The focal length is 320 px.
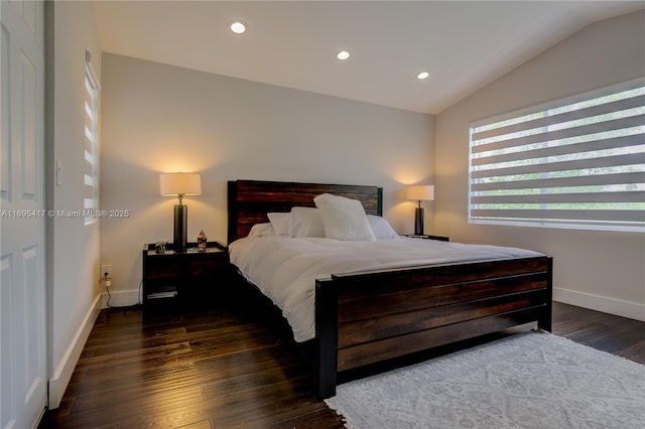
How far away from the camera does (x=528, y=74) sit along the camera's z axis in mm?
3846

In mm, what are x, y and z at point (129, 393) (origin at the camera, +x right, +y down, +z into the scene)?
(-1029, 954, 1716)

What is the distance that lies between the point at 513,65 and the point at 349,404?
13.8 feet

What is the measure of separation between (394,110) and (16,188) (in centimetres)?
438

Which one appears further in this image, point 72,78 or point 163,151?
point 163,151

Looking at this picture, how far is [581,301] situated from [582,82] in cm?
231

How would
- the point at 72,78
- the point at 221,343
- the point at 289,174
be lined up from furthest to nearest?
the point at 289,174
the point at 221,343
the point at 72,78

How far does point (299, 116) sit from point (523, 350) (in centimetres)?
330

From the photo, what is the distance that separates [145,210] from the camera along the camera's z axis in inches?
131

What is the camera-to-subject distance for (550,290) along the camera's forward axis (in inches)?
104

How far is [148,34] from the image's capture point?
9.60 ft

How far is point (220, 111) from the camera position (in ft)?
11.9

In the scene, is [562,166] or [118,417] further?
[562,166]

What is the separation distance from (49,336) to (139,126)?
7.59 ft

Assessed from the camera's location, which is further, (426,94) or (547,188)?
(426,94)

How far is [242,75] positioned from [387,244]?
2.47 metres

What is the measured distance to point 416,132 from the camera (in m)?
4.93

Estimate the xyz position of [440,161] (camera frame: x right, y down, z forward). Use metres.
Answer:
(1.85, -0.82, 5.02)

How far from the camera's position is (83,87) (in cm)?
222

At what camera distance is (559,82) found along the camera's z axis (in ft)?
11.7

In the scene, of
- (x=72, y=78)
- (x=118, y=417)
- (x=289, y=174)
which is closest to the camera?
(x=118, y=417)

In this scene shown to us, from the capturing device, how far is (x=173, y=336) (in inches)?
97.7

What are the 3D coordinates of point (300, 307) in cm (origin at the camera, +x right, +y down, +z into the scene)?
(-12, 52, 180)
